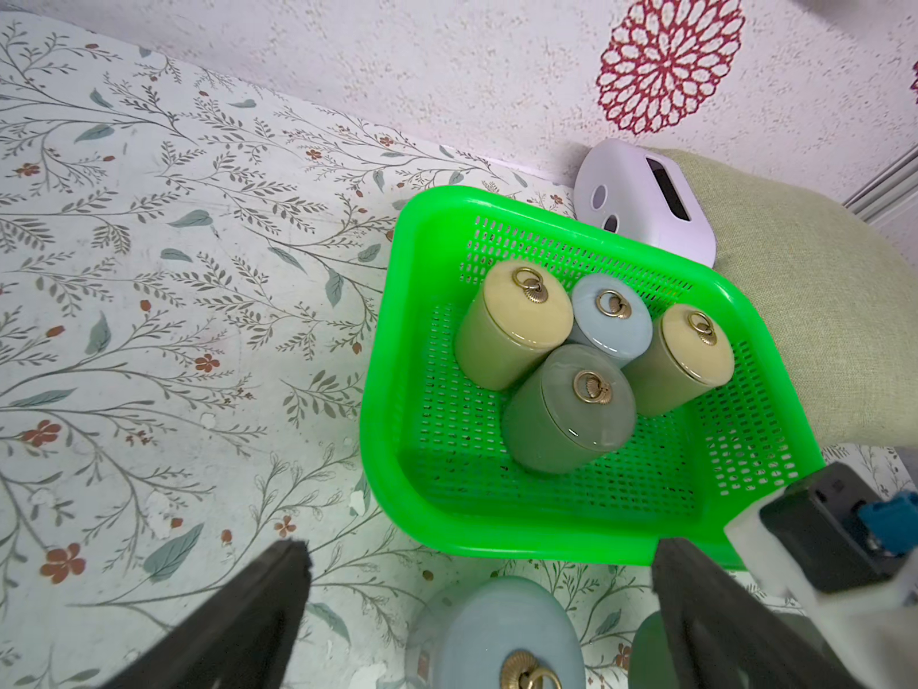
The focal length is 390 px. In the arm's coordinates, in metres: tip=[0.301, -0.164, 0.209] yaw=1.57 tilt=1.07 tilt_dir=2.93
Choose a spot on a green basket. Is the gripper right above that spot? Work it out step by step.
Green basket: pixel (385, 370)
Spot straight below the gripper: (382, 586)
Gap right in the image ≈ -0.025 m
Gap up in the image ≈ 0.099 m
Image right, in the arm's axes = (cos(yaw), sin(yaw)) = (cos(1.57), sin(1.57)) = (0.001, 1.000)
Image up, in the arm's axes = (-sin(yaw), cos(yaw)) = (-1.000, 0.001)
Move = gap right × image right + gap up × image up = -0.025 × (0.001, 1.000) + 0.099 × (-1.000, 0.001) = (-0.099, -0.025) m
New position = tip + move = (0.301, -0.164) + (-0.099, -0.025) = (0.202, -0.189) m
Distance to move = √((-0.099)² + (-0.025)²) = 0.102 m
Lined up (within 0.02 m)? 0.102 ≥ 0.02, so no
